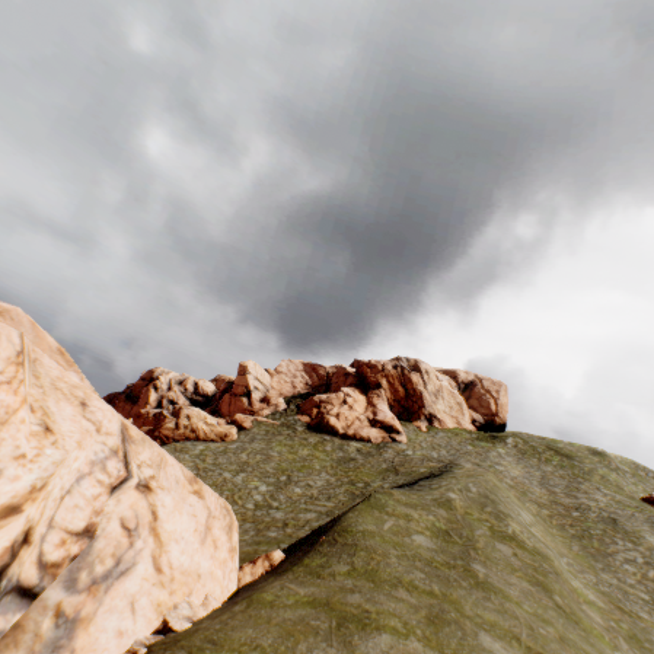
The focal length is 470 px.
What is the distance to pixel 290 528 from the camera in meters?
30.2

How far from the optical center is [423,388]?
221 ft

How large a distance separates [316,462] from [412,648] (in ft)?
119

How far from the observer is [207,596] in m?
15.6

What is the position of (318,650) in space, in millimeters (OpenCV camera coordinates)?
(-205, 8327, 11109)

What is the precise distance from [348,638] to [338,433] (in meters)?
45.7

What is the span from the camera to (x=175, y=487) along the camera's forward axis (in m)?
16.2

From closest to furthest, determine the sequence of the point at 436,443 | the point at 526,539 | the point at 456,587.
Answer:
the point at 456,587 → the point at 526,539 → the point at 436,443

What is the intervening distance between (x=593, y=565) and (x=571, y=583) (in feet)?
26.7

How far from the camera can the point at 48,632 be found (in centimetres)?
1032

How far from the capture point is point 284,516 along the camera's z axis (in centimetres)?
3296

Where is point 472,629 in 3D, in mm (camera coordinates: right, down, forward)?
(4474, 9355, 13119)

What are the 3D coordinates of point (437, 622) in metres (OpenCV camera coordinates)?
(3.42, 9.16, 13.24)

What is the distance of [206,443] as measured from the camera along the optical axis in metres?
48.8

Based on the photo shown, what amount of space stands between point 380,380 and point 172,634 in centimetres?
5584

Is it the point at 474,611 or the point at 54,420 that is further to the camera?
the point at 474,611

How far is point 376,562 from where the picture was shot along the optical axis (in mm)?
17129

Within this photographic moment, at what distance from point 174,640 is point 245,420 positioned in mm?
46086

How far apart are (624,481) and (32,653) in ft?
215

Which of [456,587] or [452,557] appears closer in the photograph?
[456,587]

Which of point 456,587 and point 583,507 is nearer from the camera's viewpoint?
point 456,587

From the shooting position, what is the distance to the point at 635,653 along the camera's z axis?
56.1 ft

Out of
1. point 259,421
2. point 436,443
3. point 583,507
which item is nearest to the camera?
point 583,507
